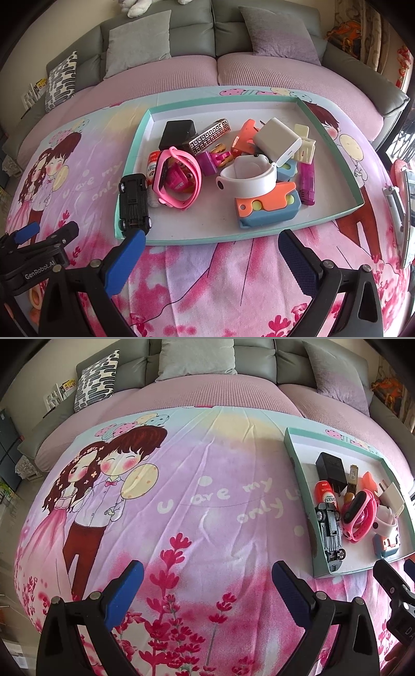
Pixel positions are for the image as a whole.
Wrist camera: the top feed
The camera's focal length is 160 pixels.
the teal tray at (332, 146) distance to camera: 17.9 cm
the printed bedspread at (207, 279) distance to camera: 13.5 cm
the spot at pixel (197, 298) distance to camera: 12.4 cm
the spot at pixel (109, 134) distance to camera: 27.6 cm
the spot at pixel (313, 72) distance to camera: 43.2 cm
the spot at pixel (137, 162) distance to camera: 21.0 cm
